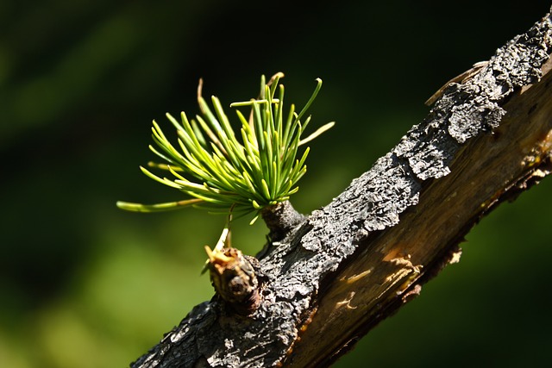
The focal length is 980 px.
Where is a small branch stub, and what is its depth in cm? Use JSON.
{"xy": [235, 279], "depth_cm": 17.3}
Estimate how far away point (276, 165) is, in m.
0.192
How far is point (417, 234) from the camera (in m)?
0.182
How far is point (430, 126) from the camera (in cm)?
17.9
